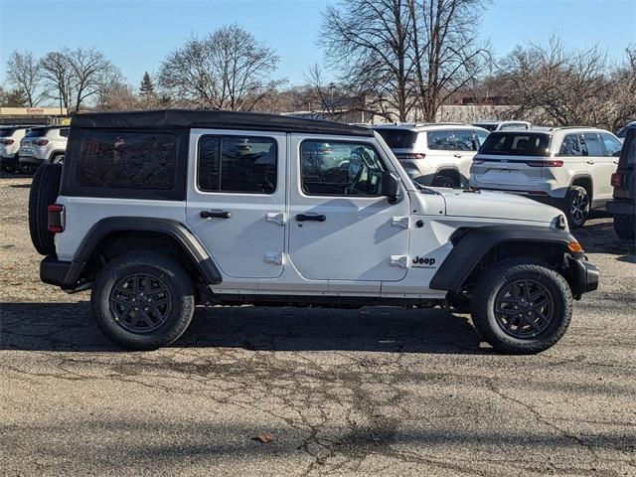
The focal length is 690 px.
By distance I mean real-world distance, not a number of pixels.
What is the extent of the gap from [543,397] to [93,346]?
3569 mm

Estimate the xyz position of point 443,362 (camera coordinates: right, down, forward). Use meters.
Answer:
(1.00, 0.98, 5.49)

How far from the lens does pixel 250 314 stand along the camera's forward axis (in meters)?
6.88

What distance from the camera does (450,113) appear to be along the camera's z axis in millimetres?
37531

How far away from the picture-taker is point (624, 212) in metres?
10.2

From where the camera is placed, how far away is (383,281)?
5605mm

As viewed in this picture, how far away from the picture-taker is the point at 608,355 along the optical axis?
18.7 ft

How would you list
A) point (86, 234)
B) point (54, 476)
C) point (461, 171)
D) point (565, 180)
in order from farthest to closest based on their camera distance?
1. point (461, 171)
2. point (565, 180)
3. point (86, 234)
4. point (54, 476)

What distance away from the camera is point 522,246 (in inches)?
227

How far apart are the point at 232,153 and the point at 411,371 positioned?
7.34 feet

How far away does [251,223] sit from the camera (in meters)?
5.54

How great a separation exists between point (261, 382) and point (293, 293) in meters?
0.90

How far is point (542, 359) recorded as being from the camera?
5586mm

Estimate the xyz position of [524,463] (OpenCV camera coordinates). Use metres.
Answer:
(1.12, 1.23, 3.78)

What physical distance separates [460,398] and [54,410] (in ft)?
8.75

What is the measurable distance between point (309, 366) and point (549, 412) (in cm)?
180

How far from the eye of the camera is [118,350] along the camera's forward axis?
566 centimetres

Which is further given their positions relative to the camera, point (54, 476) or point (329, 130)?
point (329, 130)

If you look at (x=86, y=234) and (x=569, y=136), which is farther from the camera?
(x=569, y=136)

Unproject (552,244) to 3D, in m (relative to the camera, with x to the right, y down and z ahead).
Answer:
(1.93, 0.05, 5.71)

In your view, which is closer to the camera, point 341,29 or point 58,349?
point 58,349

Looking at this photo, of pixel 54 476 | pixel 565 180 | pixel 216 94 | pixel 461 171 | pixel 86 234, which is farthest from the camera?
pixel 216 94

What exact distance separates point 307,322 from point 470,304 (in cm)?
166
